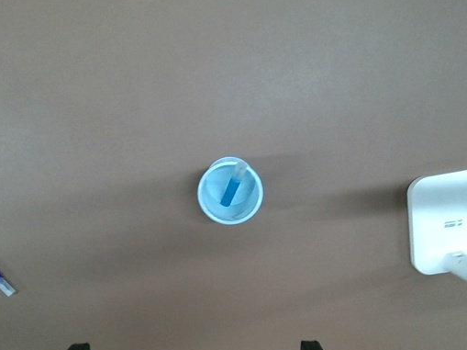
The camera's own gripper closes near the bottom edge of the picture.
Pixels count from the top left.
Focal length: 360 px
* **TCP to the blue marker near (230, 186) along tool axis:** 40.9 cm
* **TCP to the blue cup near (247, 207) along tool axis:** 38.1 cm
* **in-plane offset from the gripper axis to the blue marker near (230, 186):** 3.2 cm to the right; 6.2 cm up
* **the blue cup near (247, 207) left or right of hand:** right
